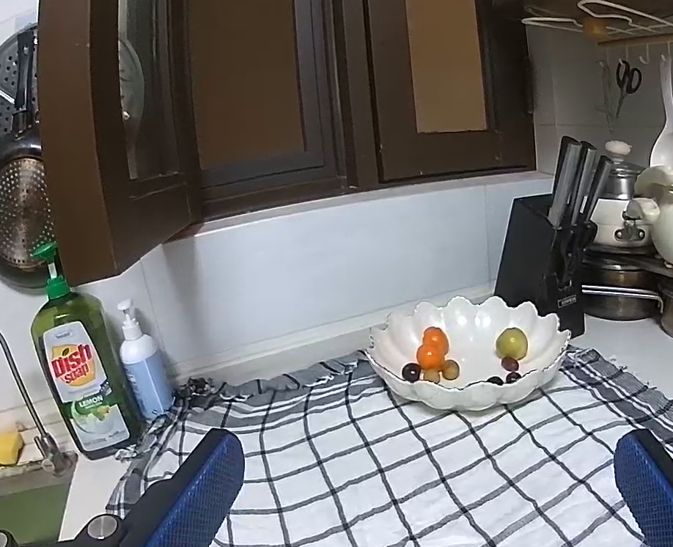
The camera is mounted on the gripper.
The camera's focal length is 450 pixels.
Are the camera and pixel (328,255) more than 500 mm apart? Answer yes or no.
Yes

dist pixel (589,465) to pixel (370,424)? No need to be exact.
Looks like 272 mm.

Can you estimate how far pixel (218,289) is from pixel (476,289)? No need to be exact.
Just about 467 mm.

Can you tell me which is farther away, pixel (270,280) or pixel (476,289)?
Pixel (476,289) is farther.

If you measured straight from pixel (328,255) to pixel (270,280) with a ruler, what would you get? No need to be exact.
approx 100 mm

Let me know the depth of pixel (589,465). No need to be exact.
387 mm, roughly.

is pixel (377,61) more distant from the lens than pixel (370,424)
Answer yes or no.
Yes

